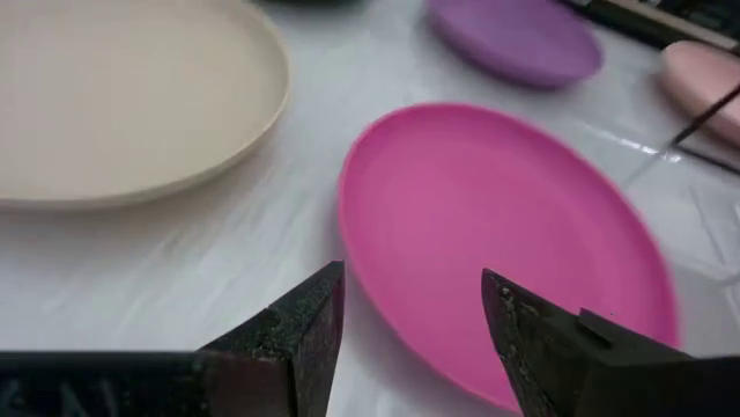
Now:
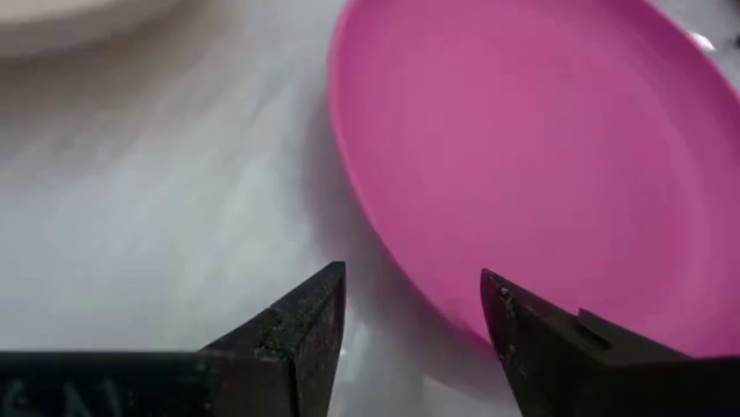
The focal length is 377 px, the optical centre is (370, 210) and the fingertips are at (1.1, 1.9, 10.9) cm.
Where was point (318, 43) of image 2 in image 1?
[334, 167]
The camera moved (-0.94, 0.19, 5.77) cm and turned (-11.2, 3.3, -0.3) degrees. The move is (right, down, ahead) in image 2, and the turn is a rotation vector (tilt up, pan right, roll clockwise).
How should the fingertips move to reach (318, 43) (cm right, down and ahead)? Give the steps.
In image 1: (334, 167)
Lens distortion: small
Corrected for the turn = (334, 167) rotated by (11.2, -3.3, 0.3) degrees = (310, 89)
Disparity in y = 89 − 43 = 46 px
Pixels from centre = 89 − 210 = -121 px
Depth = (focal length × move down − pixels from centre × move ahead) / disparity = (377 × 0.19 − (-121) × 5.77) / 46 = (71.63 − (-698.17)) / 46 = 769.8 / 46 = 16.7 cm
Right of the camera = (x − centre x) × depth / focal length = (318 − 370) × 16.7 / 377 = -2.3 cm
Down from the camera = (y − centre y) × depth / focal length = (43 − 210) × 16.7 / 377 = -7.4 cm
From the fingertips = (right, down, depth) − fingertips = (-2.3, -7.4, 16.7) − (1.1, 1.9, 10.9) = (-3.4, -9.3, 5.8) cm
Between the fingers? no
